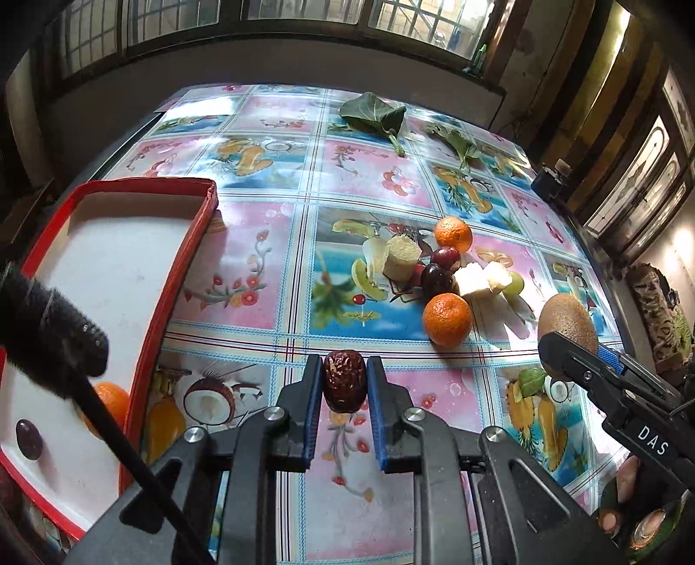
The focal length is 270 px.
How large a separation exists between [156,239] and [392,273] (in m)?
0.202

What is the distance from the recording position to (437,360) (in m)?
0.180

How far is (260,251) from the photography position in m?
0.201

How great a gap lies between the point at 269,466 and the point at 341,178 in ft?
0.892

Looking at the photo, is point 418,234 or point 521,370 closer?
point 521,370

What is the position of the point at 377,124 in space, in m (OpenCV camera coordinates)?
(0.050, -0.264, 0.357)

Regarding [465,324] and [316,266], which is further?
[316,266]

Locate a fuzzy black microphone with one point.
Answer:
(48, 322)

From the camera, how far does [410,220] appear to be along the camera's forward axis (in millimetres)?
254

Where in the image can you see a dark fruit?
(29, 439)

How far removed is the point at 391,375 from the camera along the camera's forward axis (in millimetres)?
168

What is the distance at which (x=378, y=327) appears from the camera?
186mm

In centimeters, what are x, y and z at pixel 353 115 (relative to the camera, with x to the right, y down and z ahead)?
(1.4, -29.6, 37.4)

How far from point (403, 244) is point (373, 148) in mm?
205

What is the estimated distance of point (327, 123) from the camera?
0.356 meters

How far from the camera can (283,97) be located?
37.6cm

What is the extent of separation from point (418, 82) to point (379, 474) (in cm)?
137.7

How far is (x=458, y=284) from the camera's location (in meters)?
0.197

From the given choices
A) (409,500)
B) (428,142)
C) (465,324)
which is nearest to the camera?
(409,500)

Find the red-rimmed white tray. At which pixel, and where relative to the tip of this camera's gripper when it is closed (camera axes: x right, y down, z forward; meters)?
[174,278], offset (-0.107, -0.044, 0.014)

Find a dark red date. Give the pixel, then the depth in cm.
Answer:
[343, 380], 11.1 cm
